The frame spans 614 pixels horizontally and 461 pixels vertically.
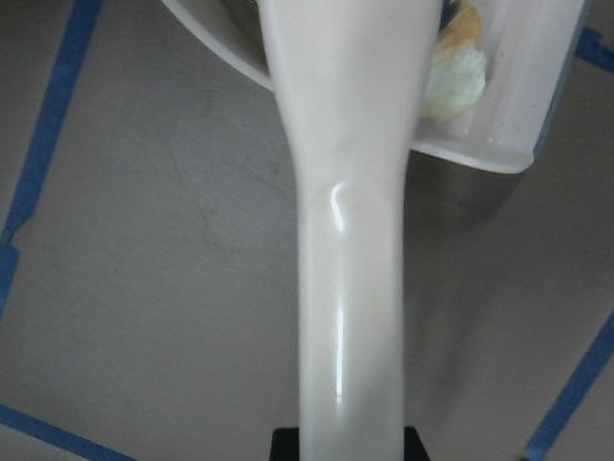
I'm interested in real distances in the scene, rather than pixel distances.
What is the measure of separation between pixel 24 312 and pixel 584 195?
0.233 meters

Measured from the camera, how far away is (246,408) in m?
0.252

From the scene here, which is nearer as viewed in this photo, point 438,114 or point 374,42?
point 374,42

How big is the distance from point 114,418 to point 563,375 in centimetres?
19.6

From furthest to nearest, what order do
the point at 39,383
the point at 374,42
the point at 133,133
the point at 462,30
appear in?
the point at 39,383, the point at 133,133, the point at 462,30, the point at 374,42

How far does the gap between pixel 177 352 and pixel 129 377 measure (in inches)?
0.99

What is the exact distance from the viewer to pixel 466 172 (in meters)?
0.222

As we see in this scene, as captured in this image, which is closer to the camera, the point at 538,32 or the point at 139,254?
the point at 538,32

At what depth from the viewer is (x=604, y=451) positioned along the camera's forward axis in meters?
0.249

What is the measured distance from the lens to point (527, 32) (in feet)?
0.686

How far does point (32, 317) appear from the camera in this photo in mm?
245

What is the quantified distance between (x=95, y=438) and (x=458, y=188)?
19.4cm

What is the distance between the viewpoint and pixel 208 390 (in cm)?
25.0

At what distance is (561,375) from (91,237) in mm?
203

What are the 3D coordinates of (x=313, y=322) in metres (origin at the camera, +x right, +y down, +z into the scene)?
(0.002, 0.020, 0.128)

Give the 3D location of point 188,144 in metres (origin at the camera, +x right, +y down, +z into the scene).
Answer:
(-0.046, -0.033, 0.224)

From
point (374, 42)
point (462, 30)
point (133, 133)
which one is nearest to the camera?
point (374, 42)

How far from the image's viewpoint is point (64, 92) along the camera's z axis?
0.728ft

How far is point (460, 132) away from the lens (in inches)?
8.58

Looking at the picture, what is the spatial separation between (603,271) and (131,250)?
0.622ft

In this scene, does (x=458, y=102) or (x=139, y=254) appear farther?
(x=139, y=254)

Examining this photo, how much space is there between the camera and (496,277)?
232 millimetres

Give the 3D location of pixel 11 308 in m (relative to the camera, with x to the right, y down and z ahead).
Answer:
(-0.126, 0.034, 0.245)
